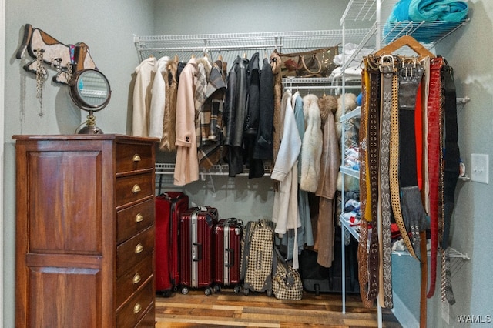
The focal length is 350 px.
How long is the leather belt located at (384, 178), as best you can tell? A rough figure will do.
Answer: It measures roughly 1.1 metres.
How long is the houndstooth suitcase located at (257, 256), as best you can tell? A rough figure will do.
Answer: It measures roughly 0.5 metres.
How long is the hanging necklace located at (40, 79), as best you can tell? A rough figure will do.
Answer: It measures roughly 0.3 metres.
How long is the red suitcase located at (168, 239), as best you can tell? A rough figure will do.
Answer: It measures roughly 0.8 metres.
